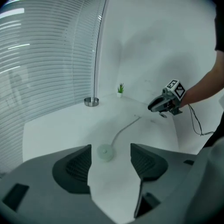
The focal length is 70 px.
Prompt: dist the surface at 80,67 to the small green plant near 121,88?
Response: About 15.3 in.

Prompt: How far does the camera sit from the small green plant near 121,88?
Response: It's roughly 23.7 in from the lens.

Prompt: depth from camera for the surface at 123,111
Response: Around 15.9 in.

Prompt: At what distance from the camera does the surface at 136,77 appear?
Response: It's about 21.7 in away.

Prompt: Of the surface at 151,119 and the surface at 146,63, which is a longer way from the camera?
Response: Probably the surface at 146,63.

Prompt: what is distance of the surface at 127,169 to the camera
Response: 5.5 in from the camera.

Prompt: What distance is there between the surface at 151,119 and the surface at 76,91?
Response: About 20.5 in apart.

